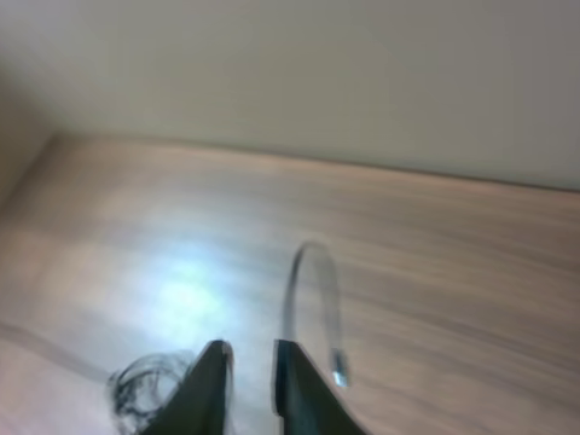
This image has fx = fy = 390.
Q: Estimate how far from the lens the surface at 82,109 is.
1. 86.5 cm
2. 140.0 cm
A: 1
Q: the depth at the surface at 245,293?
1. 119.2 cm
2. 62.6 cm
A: 2
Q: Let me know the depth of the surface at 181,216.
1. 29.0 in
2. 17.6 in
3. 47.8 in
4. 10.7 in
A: 1
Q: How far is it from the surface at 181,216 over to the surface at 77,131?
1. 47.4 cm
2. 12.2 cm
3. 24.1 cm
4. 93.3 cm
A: 1
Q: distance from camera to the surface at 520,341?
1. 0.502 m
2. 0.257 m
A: 1
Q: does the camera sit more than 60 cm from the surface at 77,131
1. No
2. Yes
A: 2
